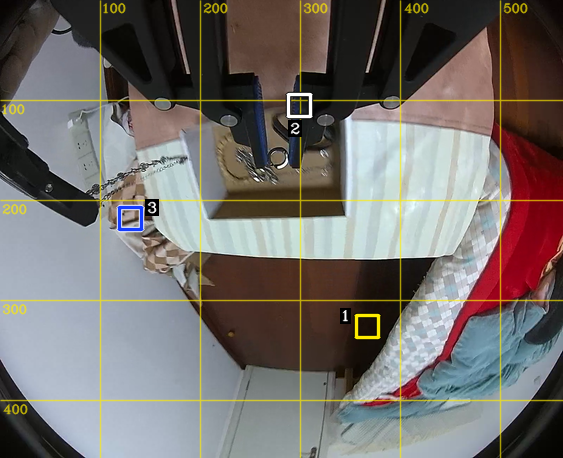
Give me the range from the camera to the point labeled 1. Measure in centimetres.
Around 117.9 cm
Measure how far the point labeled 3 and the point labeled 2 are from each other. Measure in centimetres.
Around 80.9 cm
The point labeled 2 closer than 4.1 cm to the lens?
No
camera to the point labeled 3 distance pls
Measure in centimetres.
Around 65.6 cm
